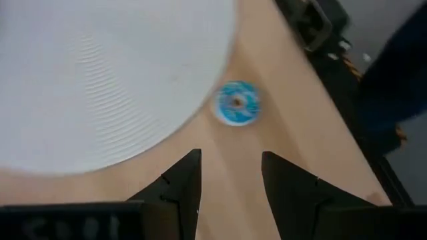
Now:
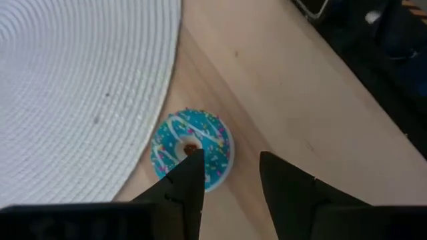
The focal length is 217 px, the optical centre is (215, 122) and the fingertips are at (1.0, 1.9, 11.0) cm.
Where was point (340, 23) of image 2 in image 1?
[319, 56]
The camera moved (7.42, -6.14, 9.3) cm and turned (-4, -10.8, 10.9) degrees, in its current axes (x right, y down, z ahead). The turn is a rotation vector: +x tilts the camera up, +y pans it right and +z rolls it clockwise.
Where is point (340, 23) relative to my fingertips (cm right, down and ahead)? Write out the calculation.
Match in image 1: (319, 56)
Lens distortion: small
Without the rotation = (319, 56) rotated by (4, 10.8, -10.9) degrees = (360, 5)
Disparity in x = 360 − 340 = 20 px
Pixels from centre = 360 − 215 = 145 px
Depth = (focal length × move right − pixels from centre × move ahead) ÷ disparity = (217 × 7.42 − 145 × 9.3) ÷ 20 = (1610.14 − 1348.5) ÷ 20 = 261.64 ÷ 20 = 13.1 cm
Right of the camera = (x − centre x) × depth ÷ focal length = (340 − 215) × 13.1 ÷ 217 = 7.5 cm
Down from the camera = (y − centre y) × depth ÷ focal length = (23 − 122) × 13.1 ÷ 217 = -6.0 cm
From the fingertips = (right, down, depth) − fingertips = (7.5, -6.0, 13.1) − (1.0, 1.9, 11.0) = (6.5, -7.9, 2.1) cm
Between the fingers? no
